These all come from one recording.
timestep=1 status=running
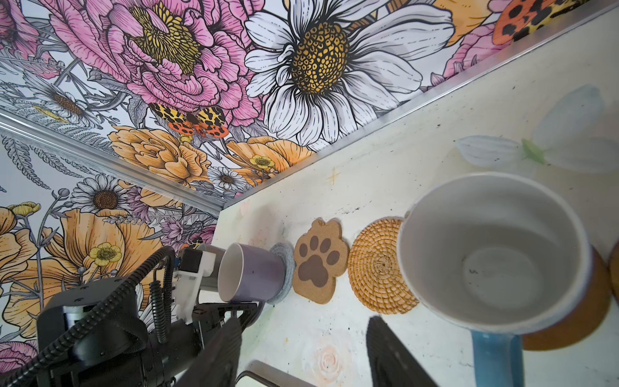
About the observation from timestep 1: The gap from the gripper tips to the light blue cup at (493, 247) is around 18.7 cm.
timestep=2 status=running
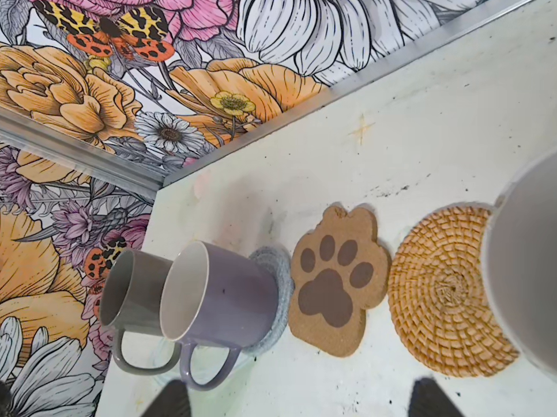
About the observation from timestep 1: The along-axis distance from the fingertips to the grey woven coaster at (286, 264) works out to 24.9 cm.
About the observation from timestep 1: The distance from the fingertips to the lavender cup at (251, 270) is 25.7 cm.
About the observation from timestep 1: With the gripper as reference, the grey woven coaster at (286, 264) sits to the left.
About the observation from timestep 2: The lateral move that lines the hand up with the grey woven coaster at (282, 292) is 1.2 cm left.
